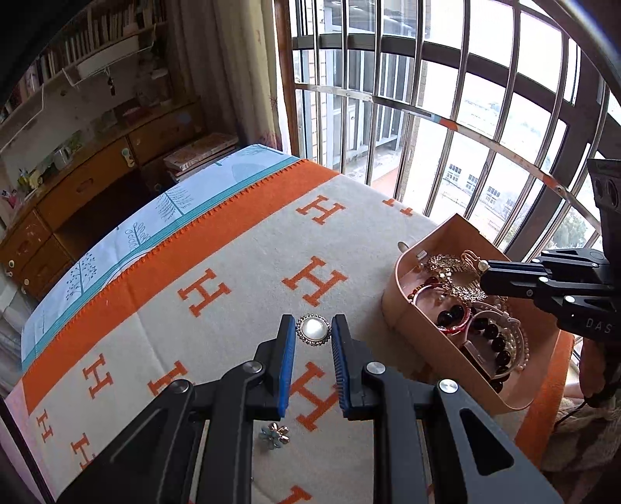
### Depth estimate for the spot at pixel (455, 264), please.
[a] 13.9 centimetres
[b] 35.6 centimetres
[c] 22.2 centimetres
[c] 22.2 centimetres

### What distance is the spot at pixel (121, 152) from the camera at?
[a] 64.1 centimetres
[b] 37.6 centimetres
[a] 64.1 centimetres

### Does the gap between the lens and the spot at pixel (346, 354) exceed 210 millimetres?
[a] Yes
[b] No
[b] No

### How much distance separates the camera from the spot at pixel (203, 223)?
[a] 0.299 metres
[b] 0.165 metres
[a] 0.299 metres

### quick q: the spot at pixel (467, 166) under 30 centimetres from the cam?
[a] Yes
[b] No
[b] No

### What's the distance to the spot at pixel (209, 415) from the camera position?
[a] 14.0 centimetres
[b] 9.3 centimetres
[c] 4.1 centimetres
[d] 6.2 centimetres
[d] 6.2 centimetres

